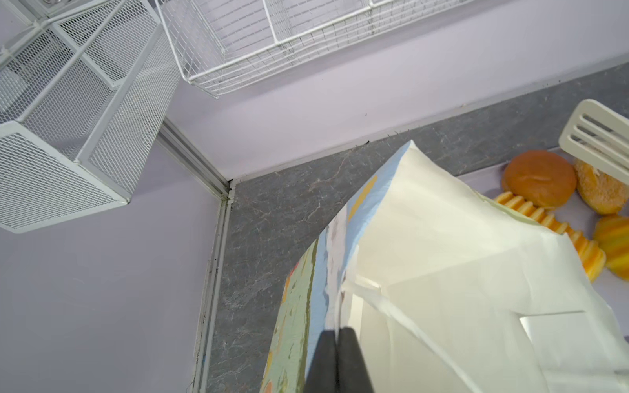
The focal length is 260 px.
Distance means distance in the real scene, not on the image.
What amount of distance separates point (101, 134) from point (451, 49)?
54.2cm

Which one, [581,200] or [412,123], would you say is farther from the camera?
[412,123]

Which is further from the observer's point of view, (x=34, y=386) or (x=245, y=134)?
(x=245, y=134)

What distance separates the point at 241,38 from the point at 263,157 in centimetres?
25.8

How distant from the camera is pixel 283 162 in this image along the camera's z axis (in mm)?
653

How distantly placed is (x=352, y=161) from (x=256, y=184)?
9.36 inches

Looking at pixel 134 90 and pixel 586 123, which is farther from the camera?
pixel 134 90

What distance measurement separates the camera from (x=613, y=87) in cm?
44.9

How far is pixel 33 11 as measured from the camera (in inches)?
15.07

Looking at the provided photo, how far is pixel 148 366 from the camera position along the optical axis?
440mm

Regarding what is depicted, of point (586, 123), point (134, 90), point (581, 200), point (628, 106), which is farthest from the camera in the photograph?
point (628, 106)

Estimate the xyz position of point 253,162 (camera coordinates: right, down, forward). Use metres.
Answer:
(-0.146, -0.077, 0.662)

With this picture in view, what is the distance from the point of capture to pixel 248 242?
56.6 centimetres

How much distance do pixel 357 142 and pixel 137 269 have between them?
476mm

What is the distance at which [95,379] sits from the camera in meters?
0.37

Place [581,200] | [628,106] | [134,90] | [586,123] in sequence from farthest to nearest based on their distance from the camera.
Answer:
[628,106]
[581,200]
[134,90]
[586,123]

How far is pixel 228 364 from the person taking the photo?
1.466 ft

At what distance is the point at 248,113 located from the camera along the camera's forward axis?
562 millimetres

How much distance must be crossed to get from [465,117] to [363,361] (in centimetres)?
57.9

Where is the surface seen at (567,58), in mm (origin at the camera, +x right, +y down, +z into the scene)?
(500, -255, 486)

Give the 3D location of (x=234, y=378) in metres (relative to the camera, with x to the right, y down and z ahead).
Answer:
(-0.125, 0.271, 0.432)

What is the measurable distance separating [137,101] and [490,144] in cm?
56.0

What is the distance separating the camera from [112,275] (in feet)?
1.40
